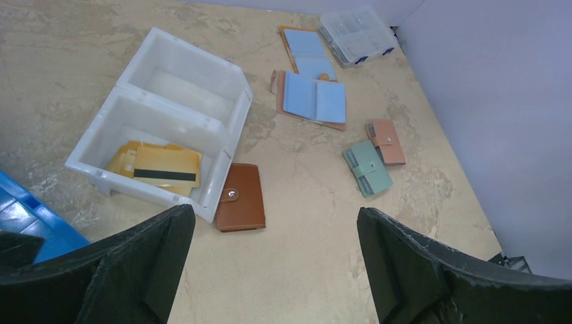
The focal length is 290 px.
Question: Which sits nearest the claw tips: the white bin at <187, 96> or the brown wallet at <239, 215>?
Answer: The brown wallet sits closer.

